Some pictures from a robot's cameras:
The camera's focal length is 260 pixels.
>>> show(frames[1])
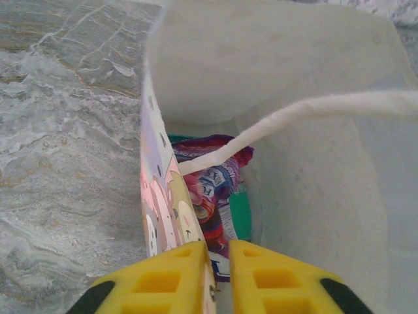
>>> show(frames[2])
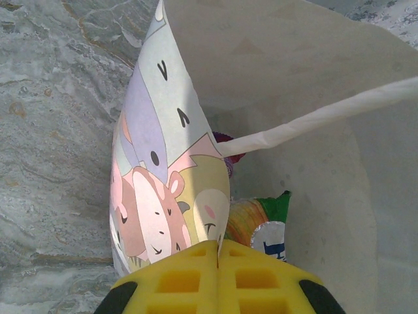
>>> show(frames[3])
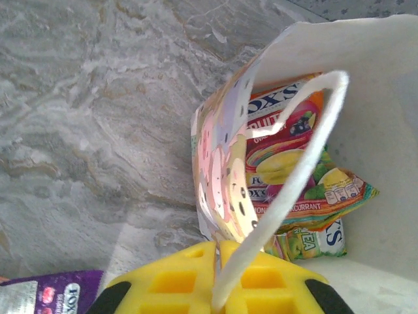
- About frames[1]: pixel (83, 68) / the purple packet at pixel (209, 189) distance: 0.245 m
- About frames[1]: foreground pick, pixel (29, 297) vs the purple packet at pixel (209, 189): the purple packet at pixel (209, 189)
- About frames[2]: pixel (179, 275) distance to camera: 0.070 m
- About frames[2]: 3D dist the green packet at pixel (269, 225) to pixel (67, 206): 0.221 m
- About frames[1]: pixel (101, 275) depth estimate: 0.315 m
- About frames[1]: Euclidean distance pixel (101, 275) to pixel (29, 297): 0.078 m
